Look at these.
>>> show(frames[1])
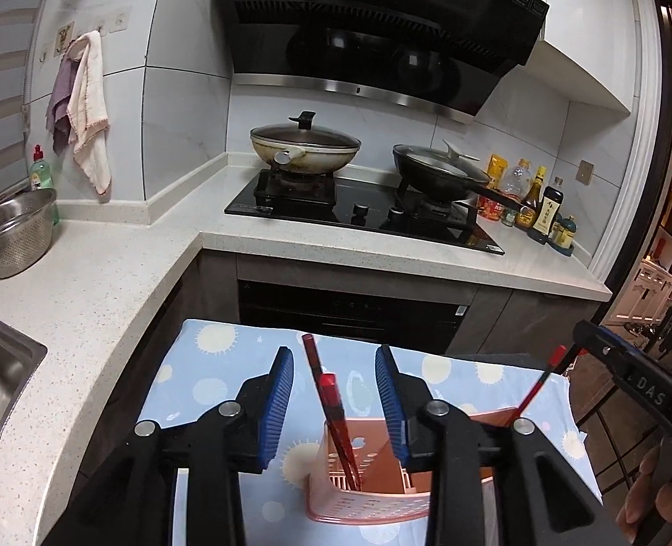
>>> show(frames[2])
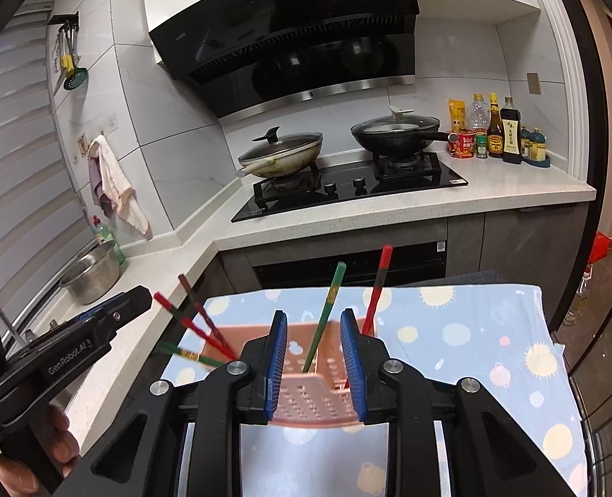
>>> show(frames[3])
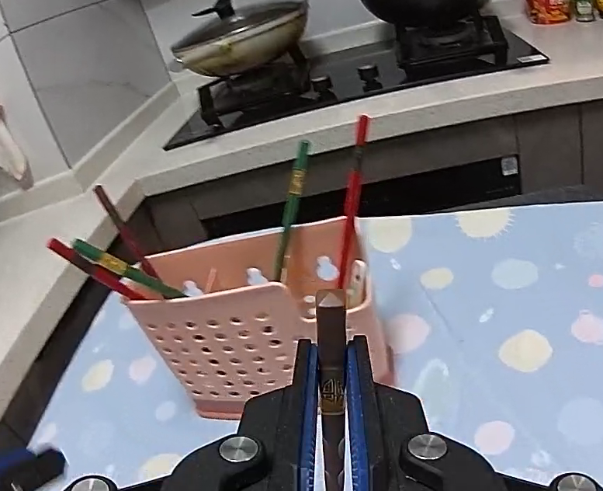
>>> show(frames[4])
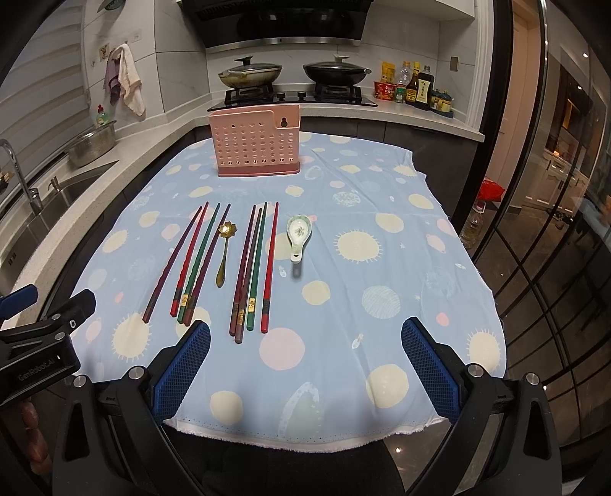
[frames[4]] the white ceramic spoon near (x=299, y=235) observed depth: 350 mm
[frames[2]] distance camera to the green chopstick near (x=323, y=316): 242 mm
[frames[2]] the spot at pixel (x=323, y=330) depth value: 250 mm
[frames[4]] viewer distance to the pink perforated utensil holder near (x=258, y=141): 433 mm
